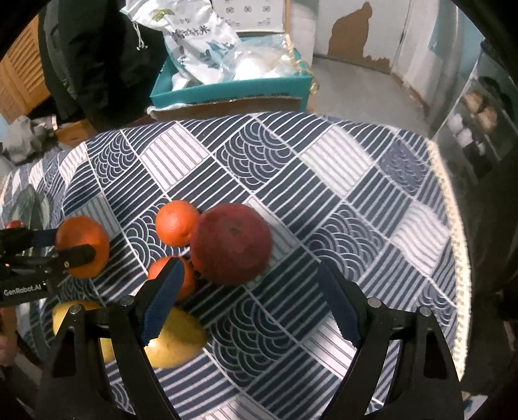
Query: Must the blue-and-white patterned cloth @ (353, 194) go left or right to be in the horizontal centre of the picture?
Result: Left.
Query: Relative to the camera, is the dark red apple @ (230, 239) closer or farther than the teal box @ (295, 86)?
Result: Closer.
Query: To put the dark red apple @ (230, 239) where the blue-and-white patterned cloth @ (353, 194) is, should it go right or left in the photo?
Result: Right.
